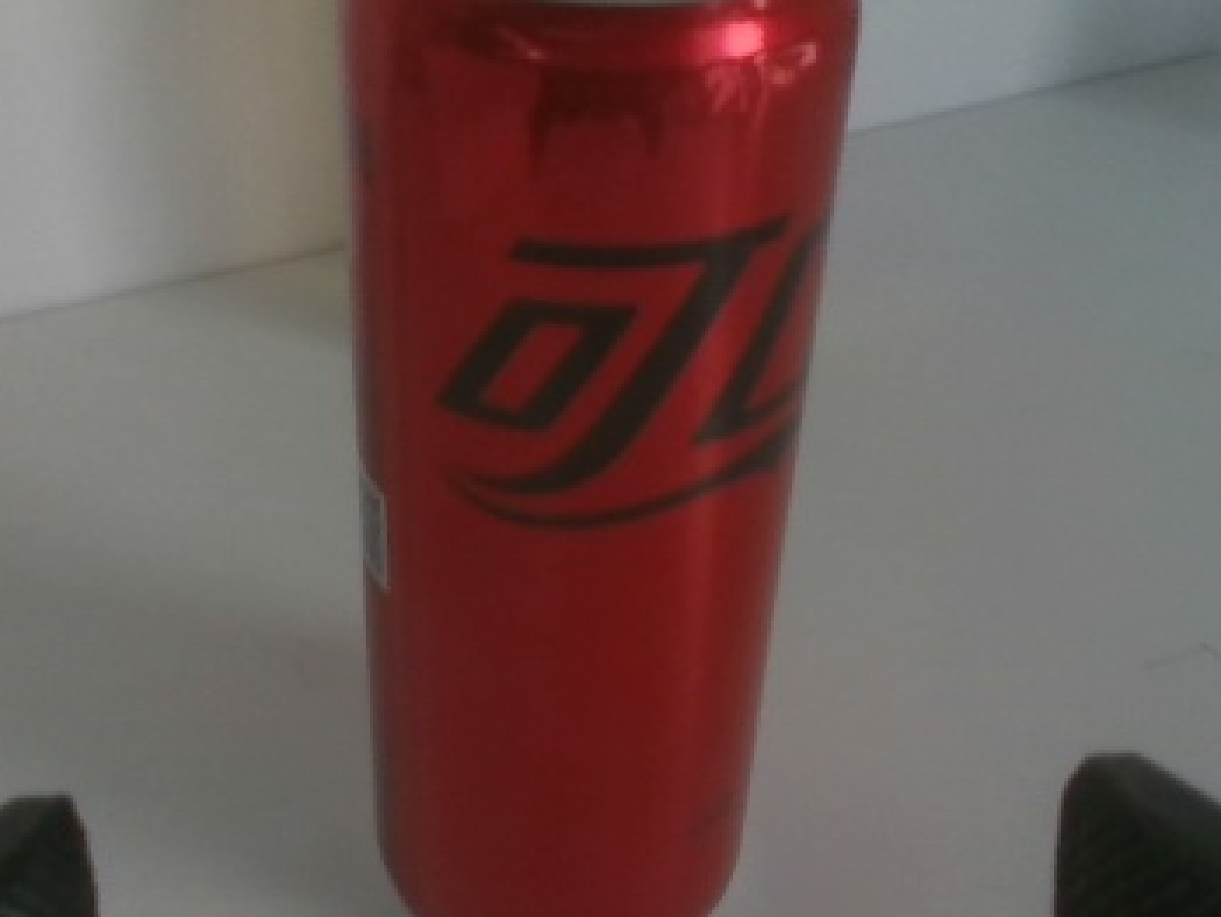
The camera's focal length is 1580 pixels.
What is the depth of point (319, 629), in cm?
30.7
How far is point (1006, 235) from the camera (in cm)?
45.0
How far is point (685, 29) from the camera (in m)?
0.154
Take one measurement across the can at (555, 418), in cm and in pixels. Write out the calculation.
Physical size ≈ 5.5 cm
Edge pixels: (357, 418), (800, 418)
Size in the image = 800 - 357 = 443 px
